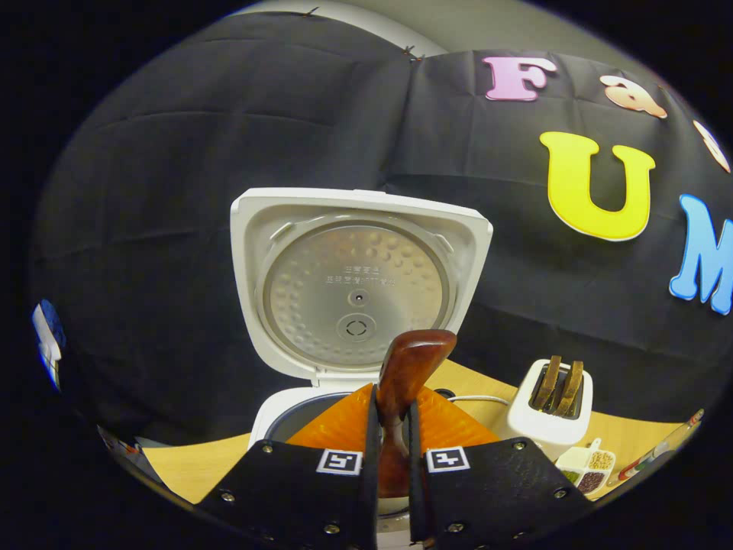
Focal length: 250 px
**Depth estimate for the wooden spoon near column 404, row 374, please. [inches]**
3.8

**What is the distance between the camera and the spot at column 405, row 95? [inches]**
34.2

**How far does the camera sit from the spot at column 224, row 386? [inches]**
30.6

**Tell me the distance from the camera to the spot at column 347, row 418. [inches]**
3.7

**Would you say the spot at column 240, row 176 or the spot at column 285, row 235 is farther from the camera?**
spot at column 240, row 176

